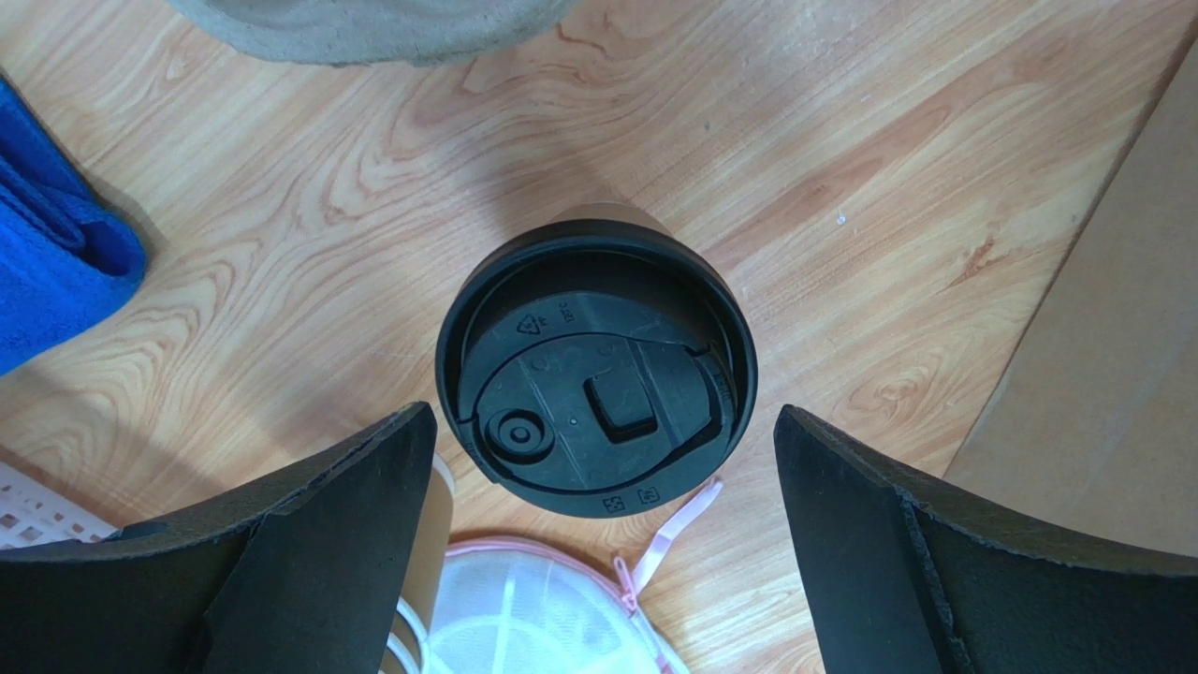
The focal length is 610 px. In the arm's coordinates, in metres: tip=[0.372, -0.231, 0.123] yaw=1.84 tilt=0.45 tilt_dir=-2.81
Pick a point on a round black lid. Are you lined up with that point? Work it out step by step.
Round black lid: at (597, 367)
Going straight down, the gripper lands at: (605, 403)
Offset right in the image ≈ -0.002 m
Offset up in the image ≈ 0.011 m
Image right, in the arm's axes = (cos(yaw), sin(yaw)) = (cos(1.84), sin(1.84)) = (-0.266, 0.964)
Image up, in the arm's axes = (-sin(yaw), cos(yaw)) = (-0.964, -0.266)
Move = offset right × image right + offset up × image up = -0.002 × (-0.266, 0.964) + 0.011 × (-0.964, -0.266) = (-0.010, -0.005) m
New position = tip + move = (0.372, -0.231) + (-0.010, -0.005) = (0.362, -0.236) m
Distance to move = √((-0.010)² + (-0.005)²) = 0.011 m
Lined up (within 0.02 m)? 0.011 < 0.02, so yes
